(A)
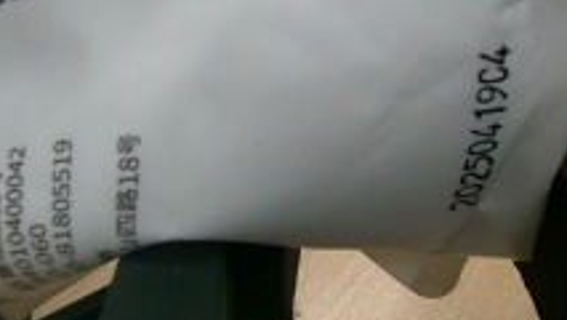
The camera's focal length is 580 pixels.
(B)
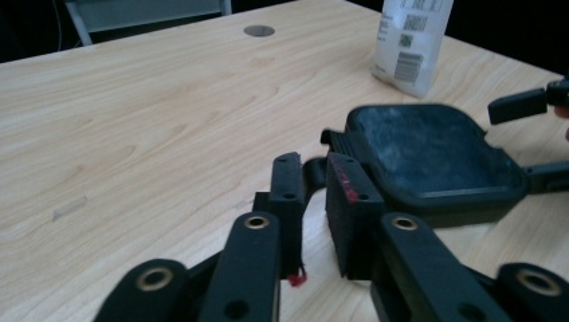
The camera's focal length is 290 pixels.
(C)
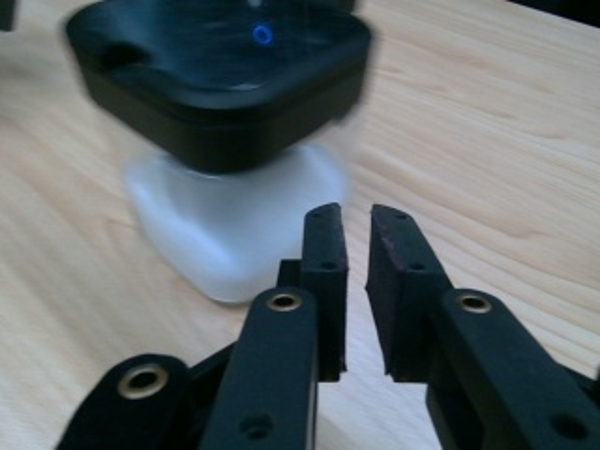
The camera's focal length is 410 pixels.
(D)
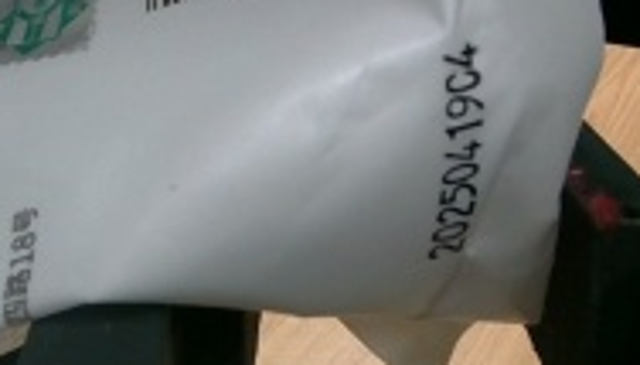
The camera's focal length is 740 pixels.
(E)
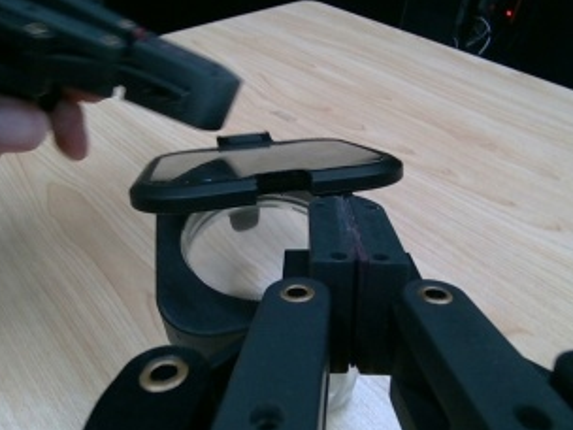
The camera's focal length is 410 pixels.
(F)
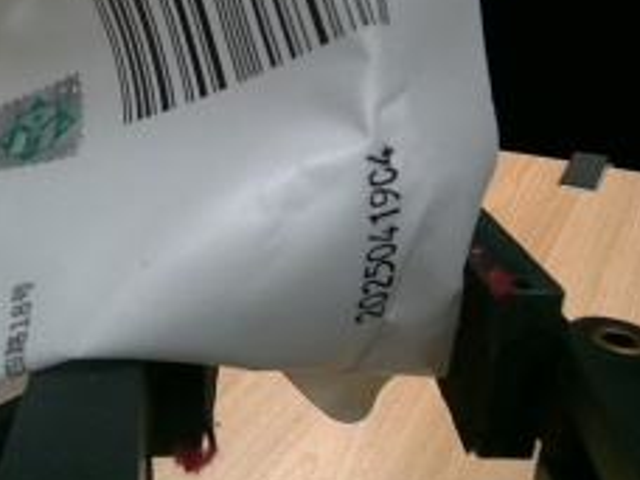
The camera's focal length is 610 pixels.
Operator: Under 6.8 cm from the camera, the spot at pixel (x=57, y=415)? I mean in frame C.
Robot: Nope.
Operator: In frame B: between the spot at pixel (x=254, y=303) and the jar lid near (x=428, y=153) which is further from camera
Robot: The jar lid near (x=428, y=153).
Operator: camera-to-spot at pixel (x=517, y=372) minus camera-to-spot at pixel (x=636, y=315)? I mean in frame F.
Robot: Approximately -20.2 cm.
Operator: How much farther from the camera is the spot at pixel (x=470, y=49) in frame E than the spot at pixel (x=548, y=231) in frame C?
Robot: 153.5 cm.
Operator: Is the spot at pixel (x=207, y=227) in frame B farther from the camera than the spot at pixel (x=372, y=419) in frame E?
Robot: Yep.
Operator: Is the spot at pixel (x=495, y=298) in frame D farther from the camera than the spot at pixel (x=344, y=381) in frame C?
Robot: Nope.
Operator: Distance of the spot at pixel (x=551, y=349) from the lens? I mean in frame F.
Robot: Approximately 7.6 cm.
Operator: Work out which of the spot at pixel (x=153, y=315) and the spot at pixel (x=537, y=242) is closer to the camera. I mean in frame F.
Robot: The spot at pixel (x=153, y=315).
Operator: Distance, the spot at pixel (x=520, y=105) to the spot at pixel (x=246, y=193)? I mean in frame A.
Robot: Approximately 3.1 cm.
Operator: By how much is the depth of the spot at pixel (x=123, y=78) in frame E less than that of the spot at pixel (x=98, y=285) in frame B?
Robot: 2.5 cm.
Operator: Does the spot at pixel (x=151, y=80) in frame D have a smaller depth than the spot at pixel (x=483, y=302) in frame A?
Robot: Yep.
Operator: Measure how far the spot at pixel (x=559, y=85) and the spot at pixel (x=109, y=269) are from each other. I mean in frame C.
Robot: Approximately 32.4 cm.
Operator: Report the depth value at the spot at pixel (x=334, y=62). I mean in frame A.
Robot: Approximately 5.7 cm.
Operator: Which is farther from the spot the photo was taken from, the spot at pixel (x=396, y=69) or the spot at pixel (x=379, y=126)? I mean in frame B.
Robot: The spot at pixel (x=396, y=69).
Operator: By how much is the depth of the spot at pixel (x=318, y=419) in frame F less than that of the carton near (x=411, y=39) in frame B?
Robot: 7.0 cm.
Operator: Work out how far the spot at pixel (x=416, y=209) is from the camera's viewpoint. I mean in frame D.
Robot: Approximately 6.7 cm.
